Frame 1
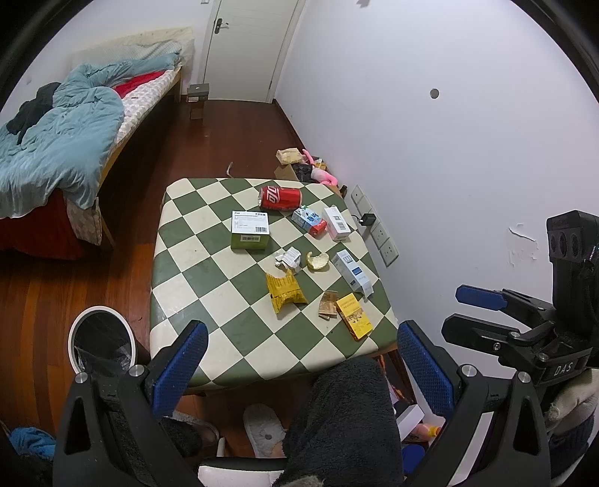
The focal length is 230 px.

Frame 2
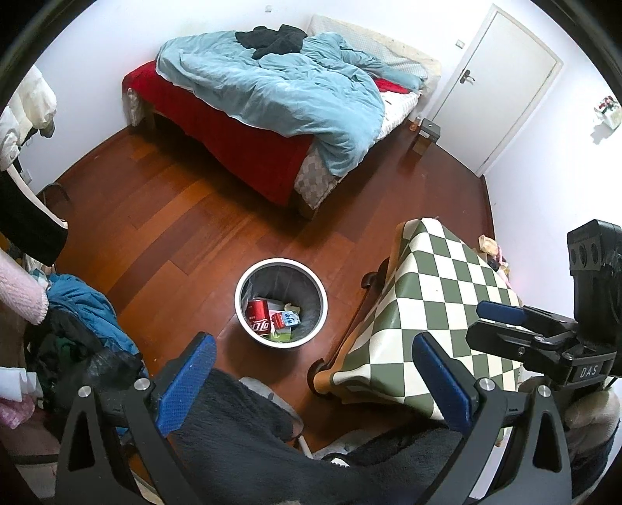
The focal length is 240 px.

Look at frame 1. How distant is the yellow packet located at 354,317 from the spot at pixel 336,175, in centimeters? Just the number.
100.8
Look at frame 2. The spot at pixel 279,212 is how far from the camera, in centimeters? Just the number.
109.4
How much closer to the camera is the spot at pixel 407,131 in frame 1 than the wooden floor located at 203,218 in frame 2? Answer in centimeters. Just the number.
20.3
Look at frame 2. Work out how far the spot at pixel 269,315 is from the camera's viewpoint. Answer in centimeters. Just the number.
70.4
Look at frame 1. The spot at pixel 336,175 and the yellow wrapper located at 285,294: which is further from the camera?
spot at pixel 336,175
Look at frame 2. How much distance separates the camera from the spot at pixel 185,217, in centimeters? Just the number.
95.0
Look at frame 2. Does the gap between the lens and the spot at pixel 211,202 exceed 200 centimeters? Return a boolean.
False
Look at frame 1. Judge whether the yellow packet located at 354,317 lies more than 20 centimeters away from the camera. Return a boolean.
True
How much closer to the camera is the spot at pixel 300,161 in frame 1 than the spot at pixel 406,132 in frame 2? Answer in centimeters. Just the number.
84.3
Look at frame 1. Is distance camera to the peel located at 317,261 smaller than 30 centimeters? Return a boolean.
False
